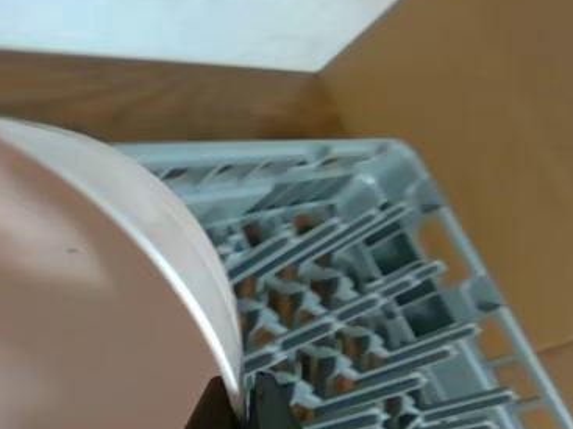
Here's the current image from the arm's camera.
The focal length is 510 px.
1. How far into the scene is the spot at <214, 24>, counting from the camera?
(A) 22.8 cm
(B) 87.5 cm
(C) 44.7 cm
C
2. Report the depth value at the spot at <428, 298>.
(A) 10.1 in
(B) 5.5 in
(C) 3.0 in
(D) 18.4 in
D
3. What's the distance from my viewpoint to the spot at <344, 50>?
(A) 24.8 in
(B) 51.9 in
A
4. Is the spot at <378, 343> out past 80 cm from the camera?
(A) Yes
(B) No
B
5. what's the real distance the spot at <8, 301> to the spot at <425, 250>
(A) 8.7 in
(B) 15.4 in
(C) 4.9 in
B
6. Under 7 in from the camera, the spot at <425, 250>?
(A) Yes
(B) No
B
